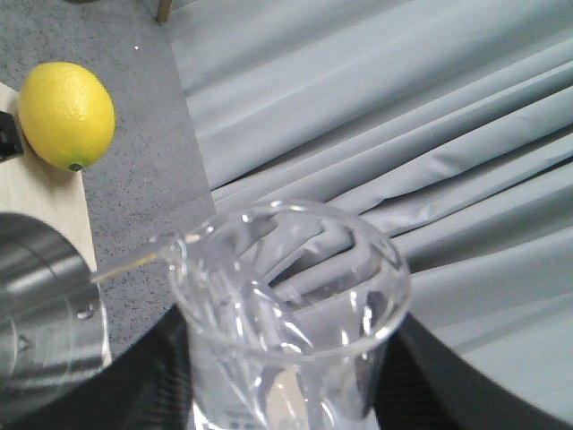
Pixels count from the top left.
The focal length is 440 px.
The lemon at column 66, row 114 is roughly 3 in across.
Relative to the camera, the lemon at column 66, row 114 sits at a depth of 12 in.
